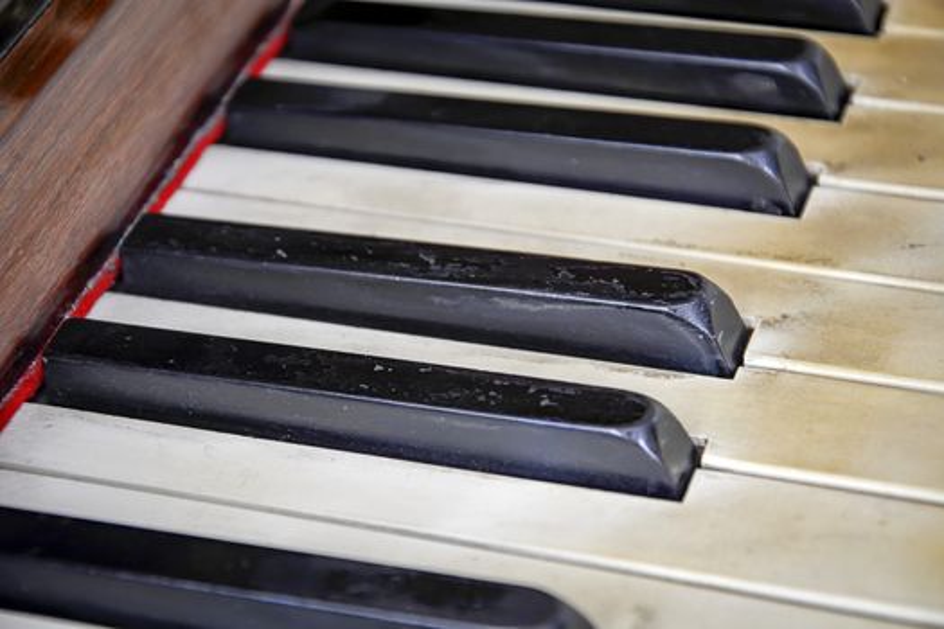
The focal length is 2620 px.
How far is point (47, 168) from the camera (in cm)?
34.0
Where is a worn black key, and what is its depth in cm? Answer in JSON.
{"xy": [376, 407], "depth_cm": 31.9}
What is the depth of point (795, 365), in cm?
32.5
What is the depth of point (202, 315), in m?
0.344
